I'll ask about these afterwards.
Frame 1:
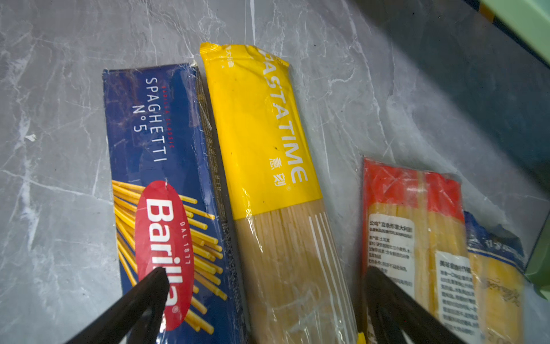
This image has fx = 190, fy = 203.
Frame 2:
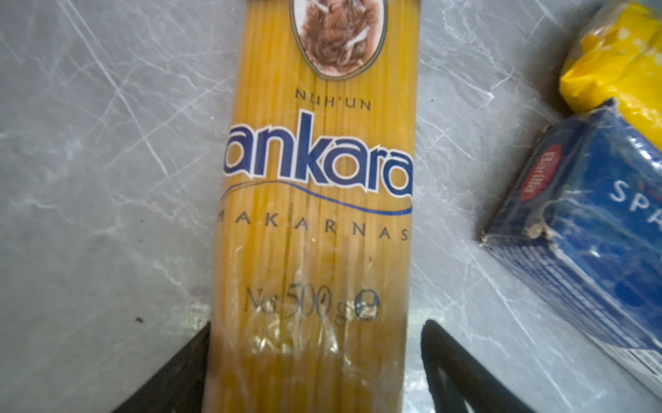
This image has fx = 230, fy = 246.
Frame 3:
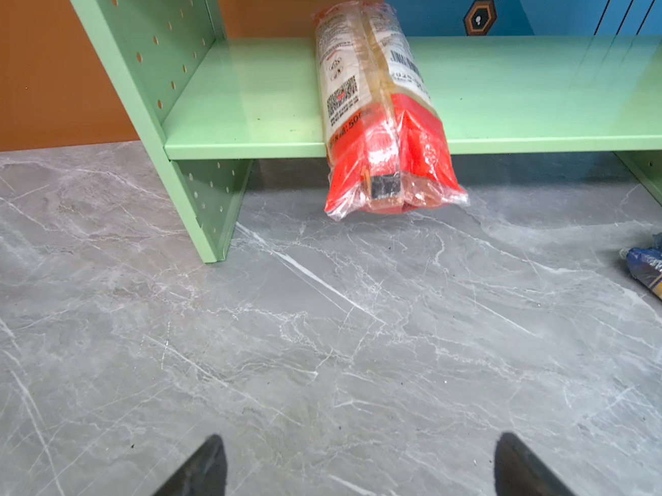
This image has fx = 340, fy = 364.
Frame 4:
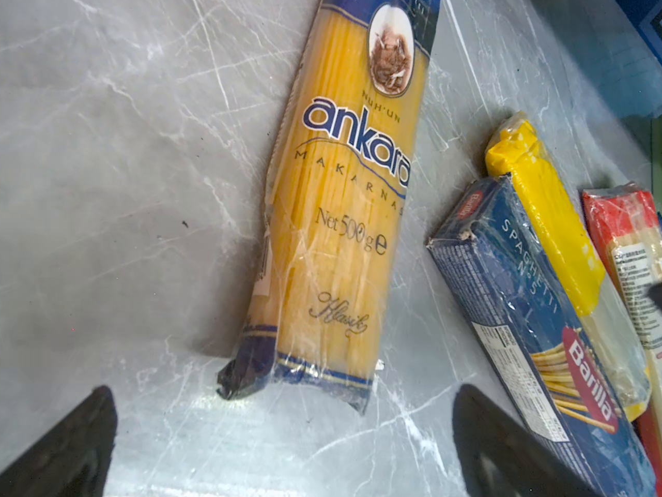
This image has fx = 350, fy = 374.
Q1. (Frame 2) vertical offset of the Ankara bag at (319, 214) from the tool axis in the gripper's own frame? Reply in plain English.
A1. 1.9 inches up in the wrist view.

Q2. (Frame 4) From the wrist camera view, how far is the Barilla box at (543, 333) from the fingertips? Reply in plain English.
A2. 8.1 inches away.

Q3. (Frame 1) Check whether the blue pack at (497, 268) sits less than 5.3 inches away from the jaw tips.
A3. No.

